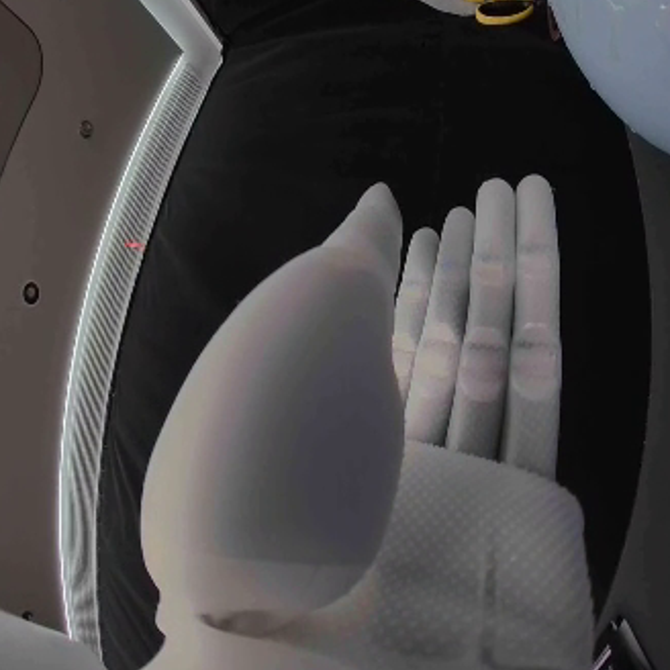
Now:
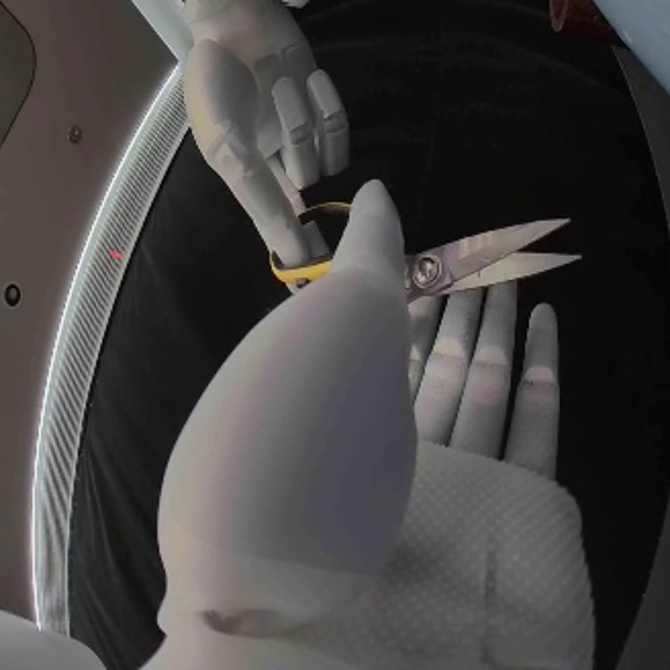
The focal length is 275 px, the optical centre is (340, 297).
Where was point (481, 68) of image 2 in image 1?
[482, 52]
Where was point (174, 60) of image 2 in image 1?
[179, 50]
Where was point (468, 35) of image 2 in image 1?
[470, 21]
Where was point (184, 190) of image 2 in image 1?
[196, 176]
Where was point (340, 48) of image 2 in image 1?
[347, 33]
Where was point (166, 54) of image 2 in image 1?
[171, 44]
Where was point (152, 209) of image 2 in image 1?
[165, 196]
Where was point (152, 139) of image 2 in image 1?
[161, 128]
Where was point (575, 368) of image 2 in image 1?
[574, 308]
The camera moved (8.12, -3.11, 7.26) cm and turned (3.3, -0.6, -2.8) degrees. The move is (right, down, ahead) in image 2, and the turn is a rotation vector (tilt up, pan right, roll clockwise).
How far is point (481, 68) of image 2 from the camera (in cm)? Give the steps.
Match in image 1: (482, 52)
Lens distortion: too large to triangulate
Depth ≈ 60.8 cm
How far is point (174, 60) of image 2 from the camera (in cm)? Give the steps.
Match in image 1: (179, 50)
Lens distortion: too large to triangulate
Depth ≈ 111.0 cm
